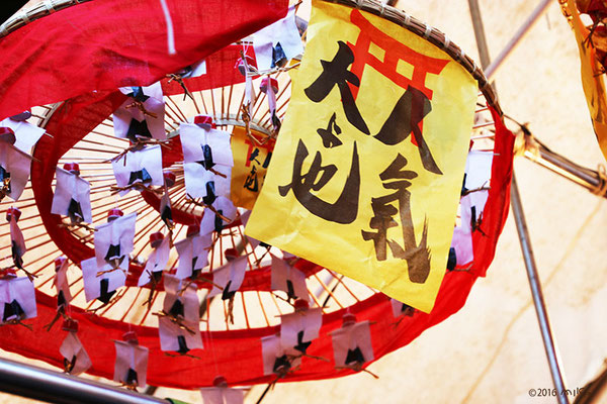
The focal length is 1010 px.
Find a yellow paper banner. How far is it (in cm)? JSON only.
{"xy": [248, 167], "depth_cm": 209.8}
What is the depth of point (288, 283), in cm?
231.4
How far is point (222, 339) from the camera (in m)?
2.418
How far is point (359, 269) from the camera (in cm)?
180.0
